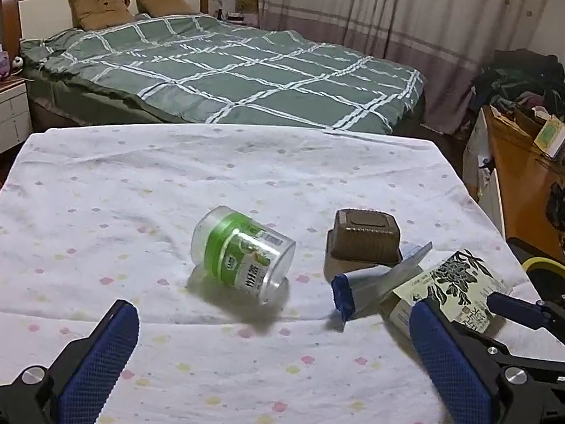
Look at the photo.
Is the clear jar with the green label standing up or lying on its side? Lying on its side
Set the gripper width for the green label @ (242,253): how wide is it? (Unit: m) 0.051
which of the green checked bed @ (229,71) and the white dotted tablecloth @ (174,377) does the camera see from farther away green checked bed
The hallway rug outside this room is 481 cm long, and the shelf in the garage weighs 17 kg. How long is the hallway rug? The hallway rug is 481 cm long.
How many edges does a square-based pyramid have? Eight edges
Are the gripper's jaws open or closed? The gripper is open, with its two jaws spread wide apart.
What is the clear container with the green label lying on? A white patterned tablecloth
